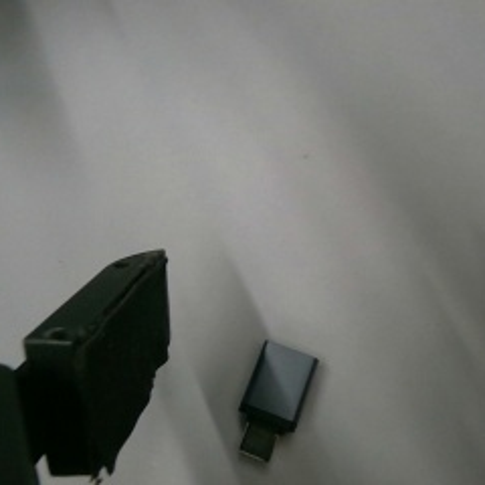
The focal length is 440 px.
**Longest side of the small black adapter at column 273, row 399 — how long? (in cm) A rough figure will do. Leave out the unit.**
3

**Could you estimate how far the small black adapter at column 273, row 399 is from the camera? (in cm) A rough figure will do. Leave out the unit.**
11

